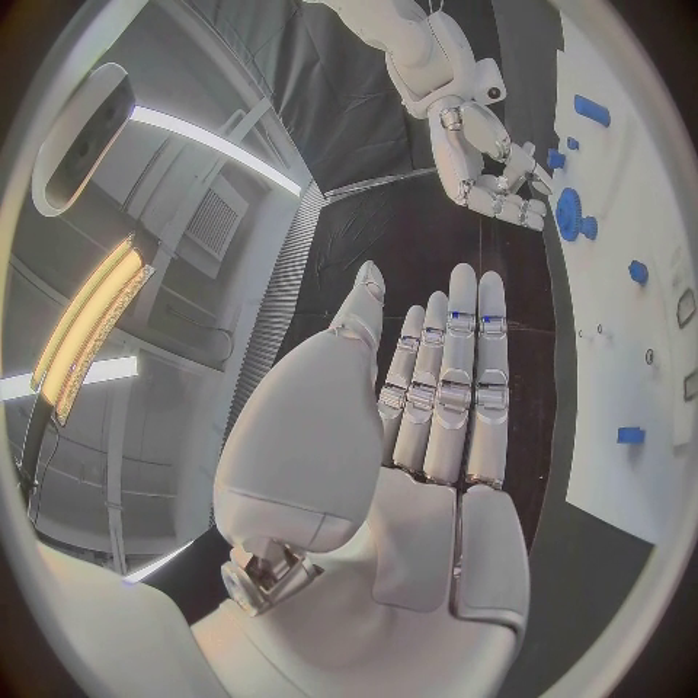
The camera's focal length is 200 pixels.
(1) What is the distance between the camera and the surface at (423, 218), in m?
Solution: approximately 0.84 m
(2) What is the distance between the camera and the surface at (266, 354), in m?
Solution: approximately 1.28 m
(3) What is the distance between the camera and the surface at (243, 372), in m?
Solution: approximately 1.41 m
